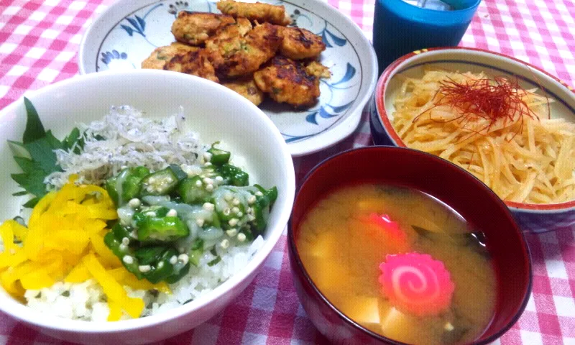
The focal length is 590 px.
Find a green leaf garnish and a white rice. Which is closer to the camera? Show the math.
Green leaf garnish: pixel (37, 154), depth: about 29.4 cm
White rice: pixel (154, 302), depth: about 26.6 cm
Depths: 26.6 < 29.4
Closer: white rice
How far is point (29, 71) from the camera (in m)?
0.436
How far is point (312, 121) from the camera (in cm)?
41.3
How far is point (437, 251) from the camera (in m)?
0.308
